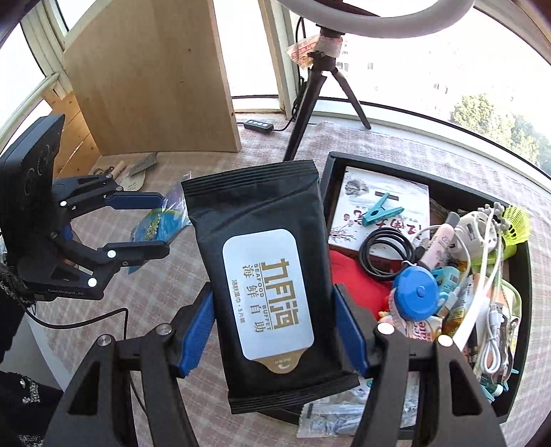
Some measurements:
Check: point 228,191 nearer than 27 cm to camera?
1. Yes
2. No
1
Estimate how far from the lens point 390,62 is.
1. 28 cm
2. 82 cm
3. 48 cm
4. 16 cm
1
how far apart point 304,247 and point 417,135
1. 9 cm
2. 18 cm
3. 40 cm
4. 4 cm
3
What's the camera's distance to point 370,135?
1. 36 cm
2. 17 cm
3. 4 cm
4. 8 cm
1
